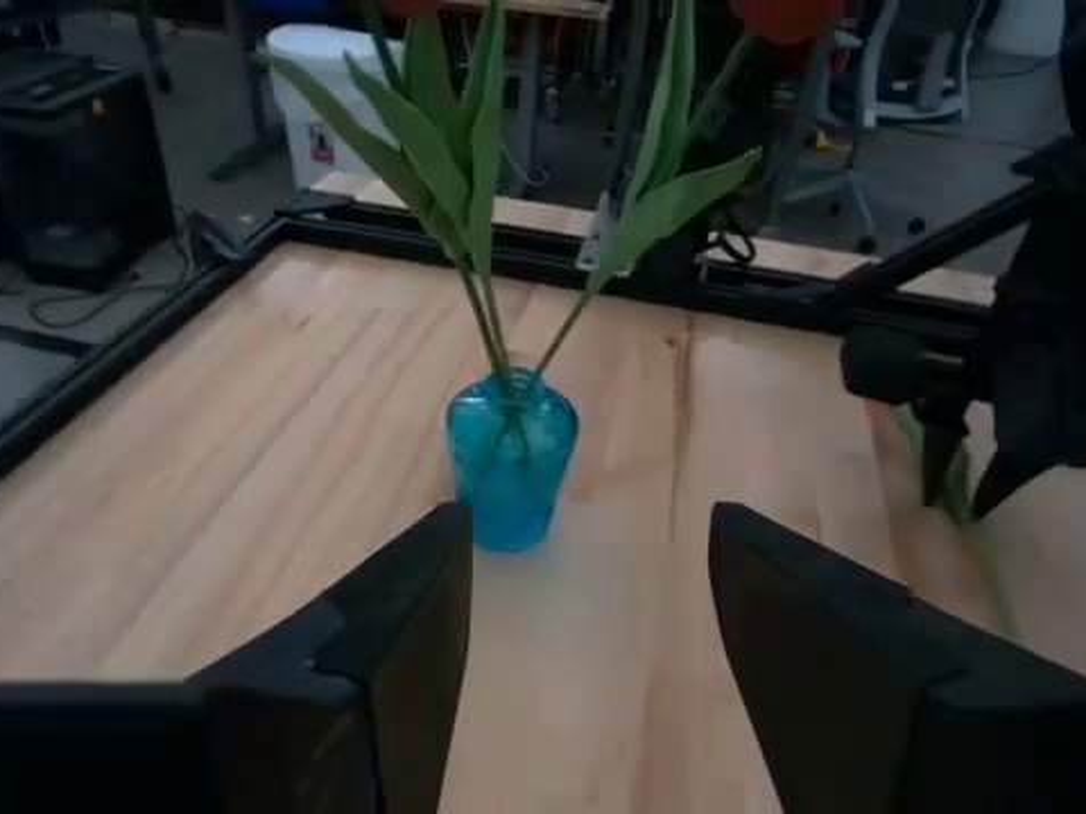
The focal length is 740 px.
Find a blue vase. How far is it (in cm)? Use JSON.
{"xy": [510, 460], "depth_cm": 37.4}
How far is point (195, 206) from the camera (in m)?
2.653
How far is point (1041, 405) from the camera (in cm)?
35.8
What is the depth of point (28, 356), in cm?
191.6
